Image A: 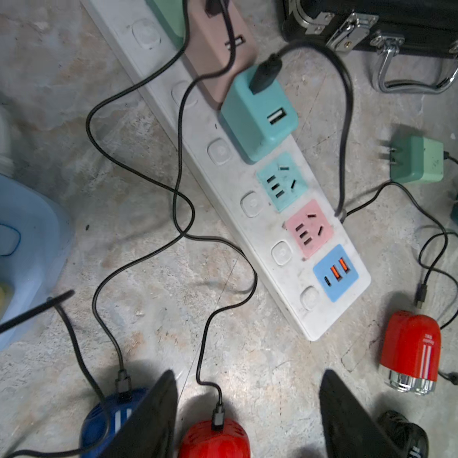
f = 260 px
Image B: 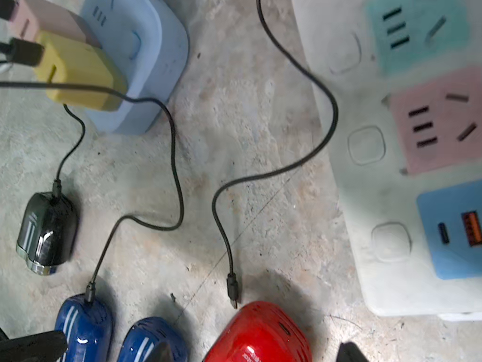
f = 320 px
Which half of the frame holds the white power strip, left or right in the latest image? right
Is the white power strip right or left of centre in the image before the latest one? left
